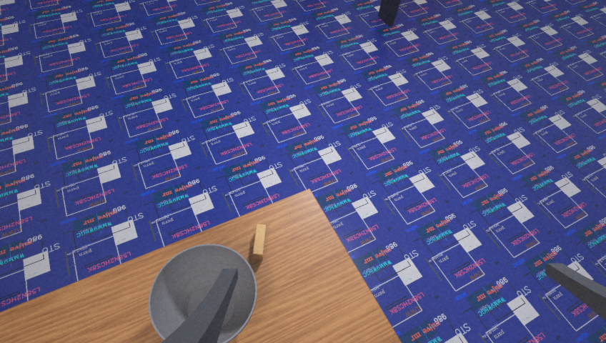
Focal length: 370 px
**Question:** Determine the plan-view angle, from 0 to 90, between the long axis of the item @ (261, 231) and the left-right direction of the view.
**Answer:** 87°

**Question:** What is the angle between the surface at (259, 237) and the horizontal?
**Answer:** 0°

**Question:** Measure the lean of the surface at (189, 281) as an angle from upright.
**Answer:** 38°

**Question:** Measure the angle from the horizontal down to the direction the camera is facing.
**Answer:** 55°

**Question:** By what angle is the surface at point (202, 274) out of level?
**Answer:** 52°

